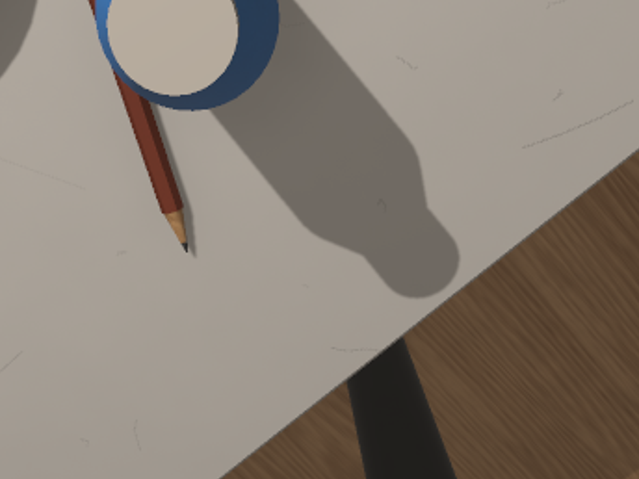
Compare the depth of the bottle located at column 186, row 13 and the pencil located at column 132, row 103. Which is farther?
pencil
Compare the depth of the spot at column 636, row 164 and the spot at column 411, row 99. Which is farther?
spot at column 636, row 164
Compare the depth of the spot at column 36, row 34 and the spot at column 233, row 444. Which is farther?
spot at column 233, row 444
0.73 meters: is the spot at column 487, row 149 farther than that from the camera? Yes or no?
No.
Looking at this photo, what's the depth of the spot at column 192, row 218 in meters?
0.328
